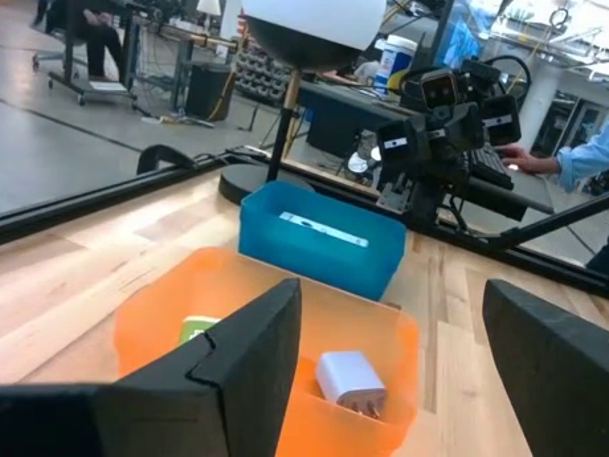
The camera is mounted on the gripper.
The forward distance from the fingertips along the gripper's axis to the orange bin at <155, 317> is 15.6 cm.
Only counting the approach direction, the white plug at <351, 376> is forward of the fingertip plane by 14.9 cm.
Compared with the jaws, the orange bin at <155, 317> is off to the left.
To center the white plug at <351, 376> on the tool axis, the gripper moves 1.4 cm left and 14.8 cm down.
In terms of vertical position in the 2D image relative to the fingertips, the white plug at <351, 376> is further down.
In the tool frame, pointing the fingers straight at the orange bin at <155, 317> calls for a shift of 14.8 cm left and 10.5 cm down.
